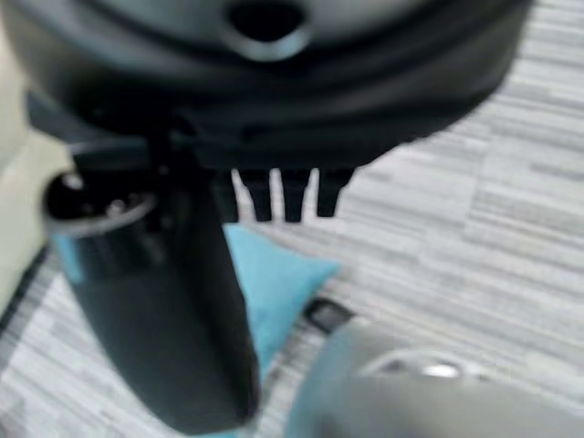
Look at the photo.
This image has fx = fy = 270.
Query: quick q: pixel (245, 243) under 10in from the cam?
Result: no
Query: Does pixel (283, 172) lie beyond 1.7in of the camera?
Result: yes
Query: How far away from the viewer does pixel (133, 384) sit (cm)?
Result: 7.7cm
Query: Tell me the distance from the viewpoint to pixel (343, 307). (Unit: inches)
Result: 22.6in
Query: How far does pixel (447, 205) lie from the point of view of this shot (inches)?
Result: 24.0in
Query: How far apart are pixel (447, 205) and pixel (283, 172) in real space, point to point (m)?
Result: 0.615m
